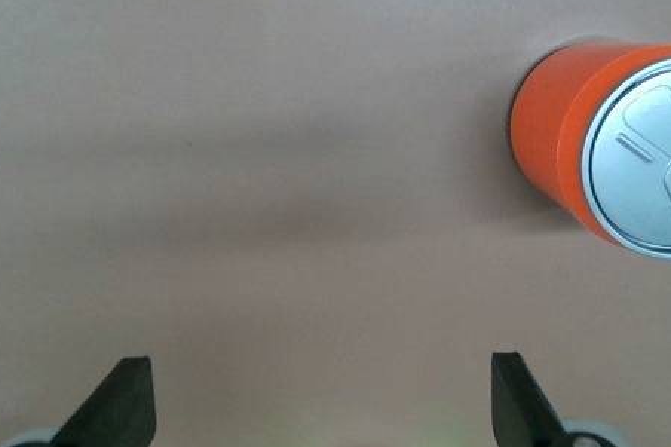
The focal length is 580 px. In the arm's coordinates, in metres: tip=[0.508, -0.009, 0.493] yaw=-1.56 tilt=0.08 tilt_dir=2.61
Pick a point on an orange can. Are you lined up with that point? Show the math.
Orange can: at (659, 143)
Going straight down, the gripper lands at: (366, 125)
Offset right in the image ≈ 0.232 m
Offset up in the image ≈ 0.011 m (measured in the arm's xy plane; from this camera angle, the point appears below the landing spot)
Image right, in the arm's axes = (cos(yaw), sin(yaw)) = (cos(-1.56), sin(-1.56)) = (0.011, -1.000)
Image up, in the arm's axes = (-sin(yaw), cos(yaw)) = (1.000, 0.011)
Move = offset right × image right + offset up × image up = 0.232 × (0.011, -1.000) + 0.011 × (1.000, 0.011) = (0.014, -0.232) m
New position = tip + move = (0.508, -0.009) + (0.014, -0.232) = (0.522, -0.241) m
Distance to move = √(0.014² + (-0.232)²) = 0.232 m
Lined up (within 0.02 m)? 0.232 ≥ 0.02, so no
